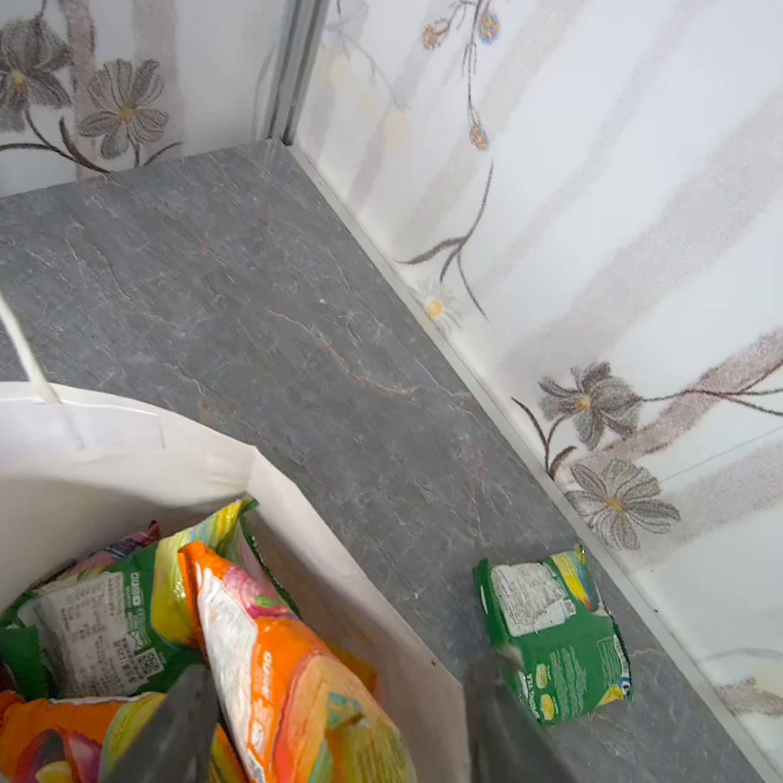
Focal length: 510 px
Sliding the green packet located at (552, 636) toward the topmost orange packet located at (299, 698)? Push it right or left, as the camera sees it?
left

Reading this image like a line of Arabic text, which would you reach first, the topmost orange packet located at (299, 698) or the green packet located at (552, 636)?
the green packet

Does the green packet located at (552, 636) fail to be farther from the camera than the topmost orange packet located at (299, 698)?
no

